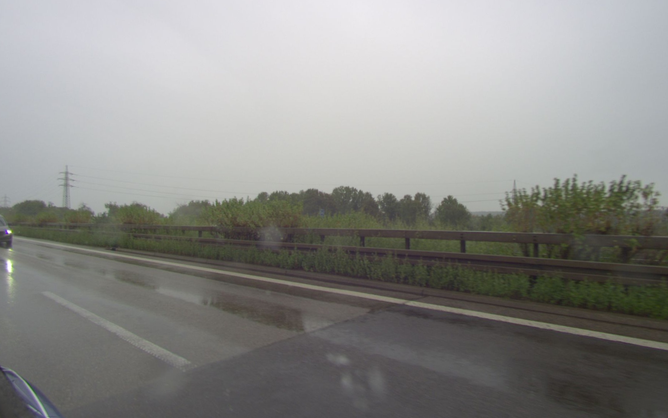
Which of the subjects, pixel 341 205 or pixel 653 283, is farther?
pixel 341 205

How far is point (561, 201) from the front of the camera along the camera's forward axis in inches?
259

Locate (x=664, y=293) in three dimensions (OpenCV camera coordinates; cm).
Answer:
(455, 113, 518)

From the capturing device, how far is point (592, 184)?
248 inches

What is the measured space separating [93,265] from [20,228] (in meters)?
30.0

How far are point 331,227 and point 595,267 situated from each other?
6.97 metres

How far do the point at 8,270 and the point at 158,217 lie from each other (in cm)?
684

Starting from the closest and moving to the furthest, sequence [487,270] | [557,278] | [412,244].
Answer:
1. [557,278]
2. [487,270]
3. [412,244]

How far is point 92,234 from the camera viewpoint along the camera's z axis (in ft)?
70.1

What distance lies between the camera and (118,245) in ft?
61.2

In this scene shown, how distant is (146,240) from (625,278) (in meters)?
16.8

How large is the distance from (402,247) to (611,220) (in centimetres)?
414

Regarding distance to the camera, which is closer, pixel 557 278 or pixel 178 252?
pixel 557 278

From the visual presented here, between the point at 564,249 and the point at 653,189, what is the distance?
1.57 metres

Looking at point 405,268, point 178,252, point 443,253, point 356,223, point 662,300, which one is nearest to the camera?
point 662,300

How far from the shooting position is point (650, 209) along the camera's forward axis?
5.78 meters

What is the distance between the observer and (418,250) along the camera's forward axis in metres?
7.81

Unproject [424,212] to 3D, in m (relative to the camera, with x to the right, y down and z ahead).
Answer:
(2.29, 0.08, 9.66)

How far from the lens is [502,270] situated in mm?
6770

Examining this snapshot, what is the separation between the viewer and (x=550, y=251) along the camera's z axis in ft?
24.6

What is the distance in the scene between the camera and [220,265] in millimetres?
12012

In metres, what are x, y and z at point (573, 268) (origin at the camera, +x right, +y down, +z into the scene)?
(3.83, 0.92, 6.04)
